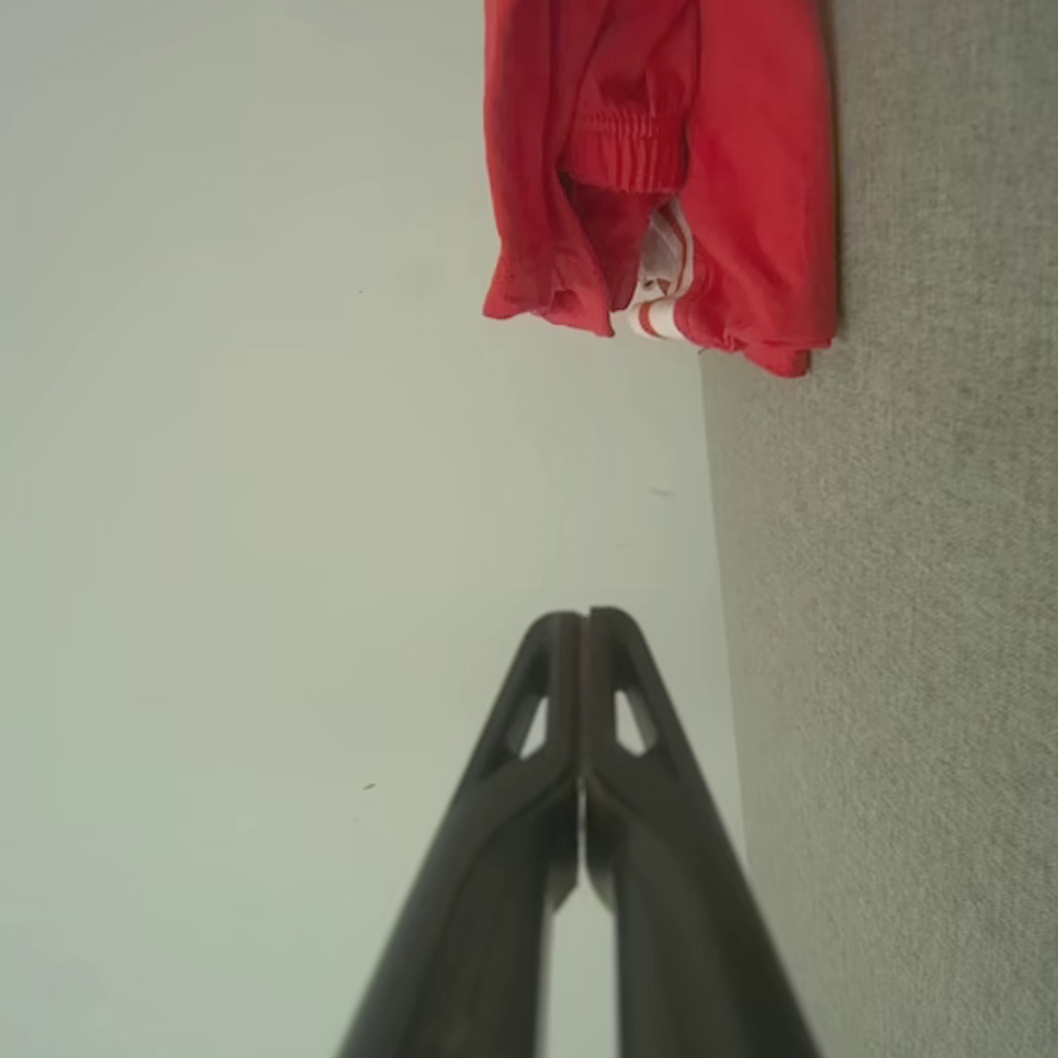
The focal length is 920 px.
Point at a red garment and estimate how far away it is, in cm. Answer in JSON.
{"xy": [654, 36], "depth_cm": 20.0}
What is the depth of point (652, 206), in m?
0.222
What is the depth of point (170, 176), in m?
0.452
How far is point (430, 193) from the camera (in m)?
0.480
